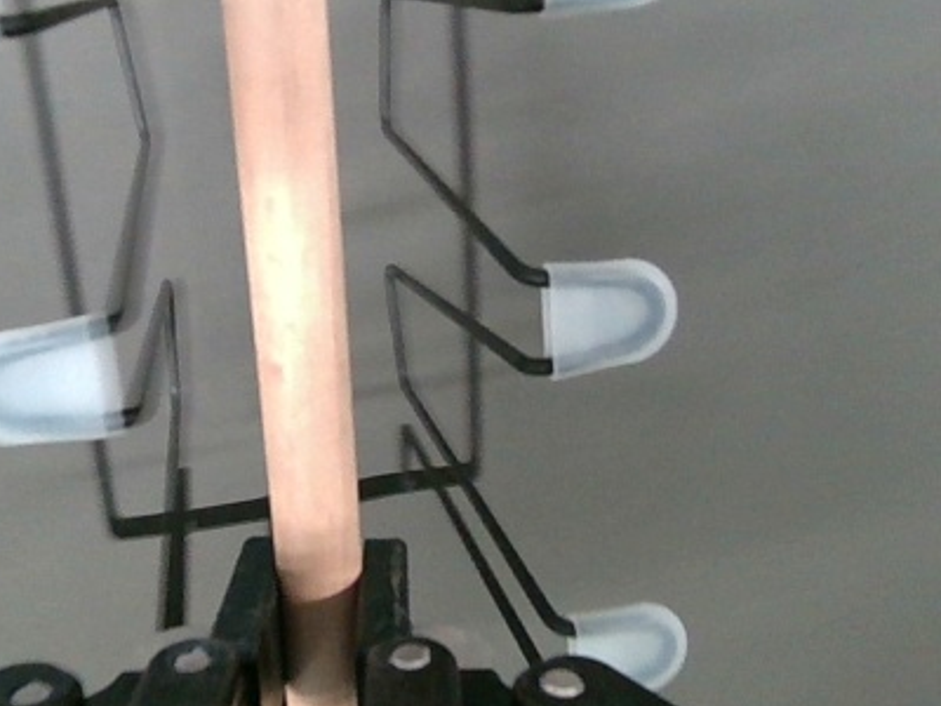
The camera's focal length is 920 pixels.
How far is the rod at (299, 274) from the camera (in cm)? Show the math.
Real size ~ 1.4 cm
Endpoints: (248, 279), (344, 270)
Apparent size = sqrt((344 - 248)**2 + (279 - 270)**2) = 96 px
Depth = focal length * real size / apparent size = 920 * 1.4 / 96 = 13.4 cm
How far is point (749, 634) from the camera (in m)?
0.55
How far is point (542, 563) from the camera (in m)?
0.52
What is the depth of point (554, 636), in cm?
53.4
